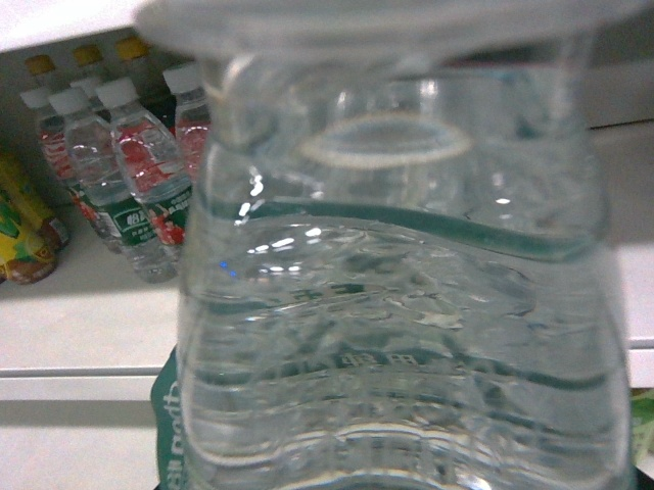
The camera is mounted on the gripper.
Depth reading at point column 192, row 126, in mm? A rough figure will do.
358mm.

Depth reading at point column 143, row 322, in mm? A rough figure will do.
443mm.

Measure the straight-line distance from point column 39, row 109 to point column 114, row 216. [mm] A rough figure will do.
168mm.

From this vantage point, how far off is point column 97, row 163, in mm? A rough figure will do.
410mm.

